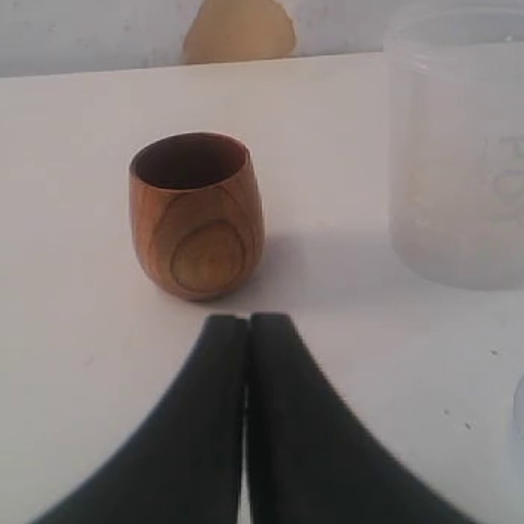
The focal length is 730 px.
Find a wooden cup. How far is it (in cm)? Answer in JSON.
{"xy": [196, 250], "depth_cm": 38.1}
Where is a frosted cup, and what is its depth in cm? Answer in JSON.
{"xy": [482, 65], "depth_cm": 34.8}
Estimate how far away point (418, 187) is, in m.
0.392
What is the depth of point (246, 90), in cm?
66.0
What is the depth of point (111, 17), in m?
0.714
